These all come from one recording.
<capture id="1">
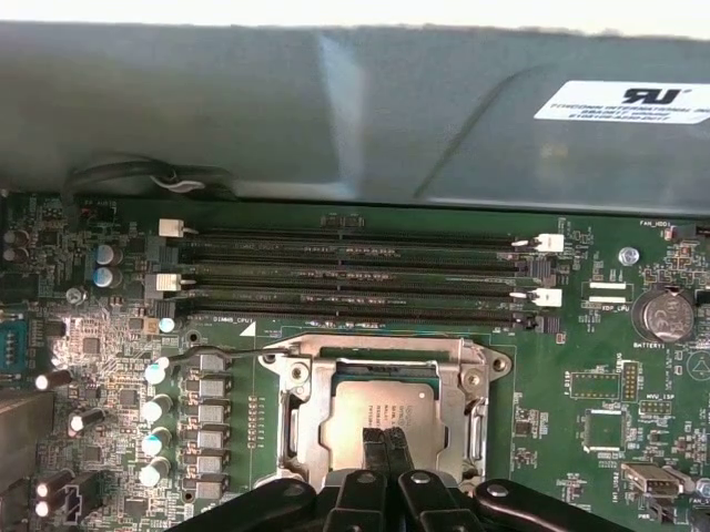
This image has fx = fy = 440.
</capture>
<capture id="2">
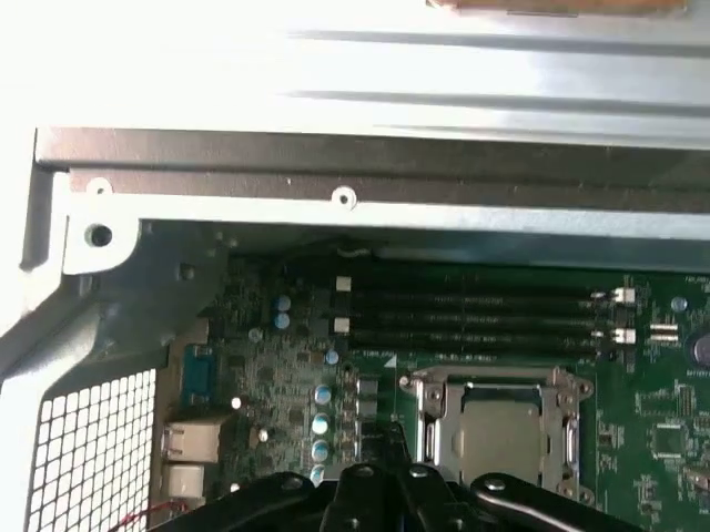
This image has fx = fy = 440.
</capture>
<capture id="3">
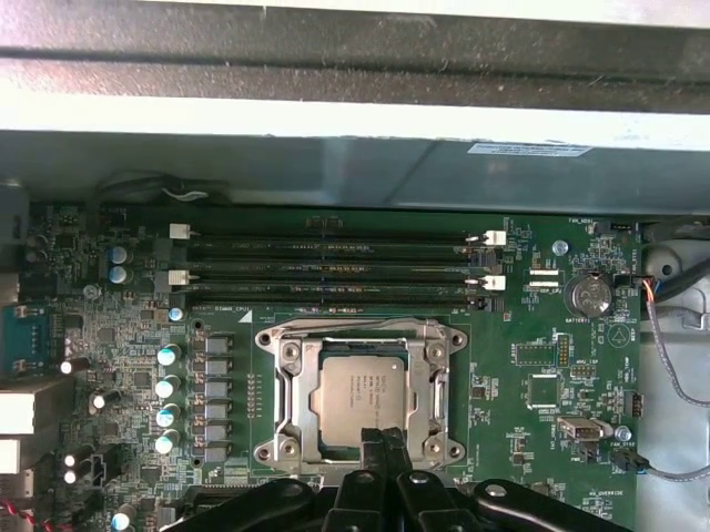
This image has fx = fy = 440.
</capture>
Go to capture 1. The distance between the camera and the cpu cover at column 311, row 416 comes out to 172 millimetres.
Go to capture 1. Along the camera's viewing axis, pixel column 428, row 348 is 178 millimetres out.
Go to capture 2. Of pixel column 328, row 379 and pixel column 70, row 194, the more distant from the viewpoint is pixel column 328, row 379.
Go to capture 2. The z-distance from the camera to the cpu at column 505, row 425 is 221 millimetres.
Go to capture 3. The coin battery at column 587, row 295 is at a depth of 216 millimetres.
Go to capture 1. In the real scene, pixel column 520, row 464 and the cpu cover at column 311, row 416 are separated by 89 millimetres, point to point.
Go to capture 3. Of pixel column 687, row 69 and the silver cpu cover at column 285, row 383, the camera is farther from the silver cpu cover at column 285, row 383.
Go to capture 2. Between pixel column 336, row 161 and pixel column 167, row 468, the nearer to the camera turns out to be pixel column 336, row 161.
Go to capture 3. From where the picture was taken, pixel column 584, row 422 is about 213 millimetres away.
